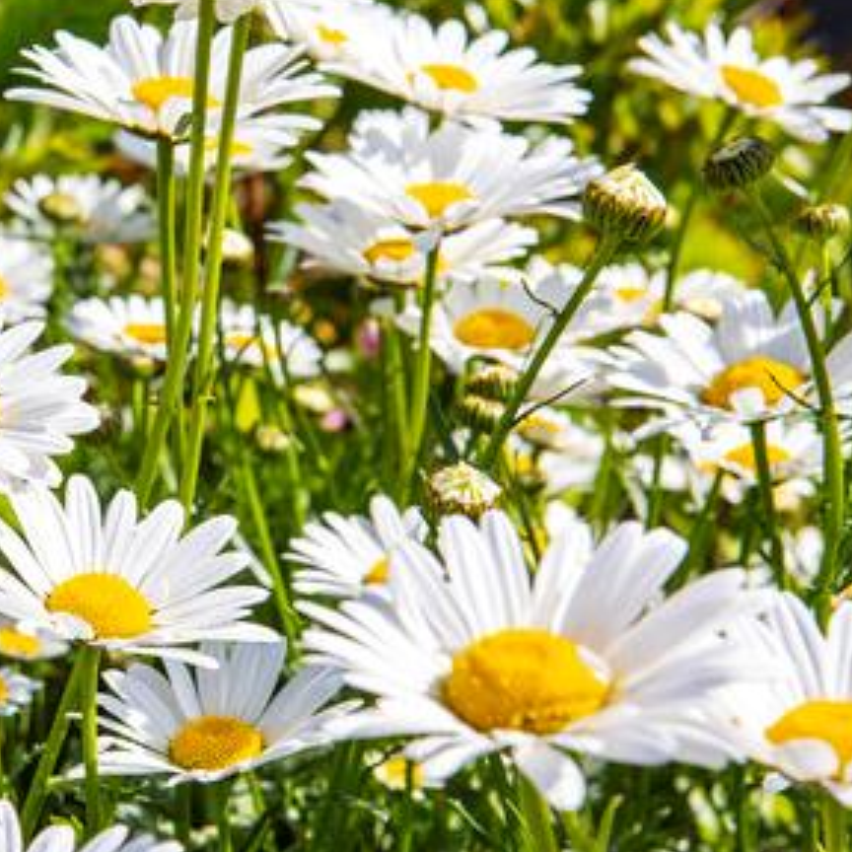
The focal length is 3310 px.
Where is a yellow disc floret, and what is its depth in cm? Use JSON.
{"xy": [522, 681], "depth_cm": 39.8}
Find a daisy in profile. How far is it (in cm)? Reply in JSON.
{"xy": [545, 655], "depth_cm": 40.2}
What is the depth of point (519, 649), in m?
0.403
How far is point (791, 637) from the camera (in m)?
0.441
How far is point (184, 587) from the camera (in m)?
0.462
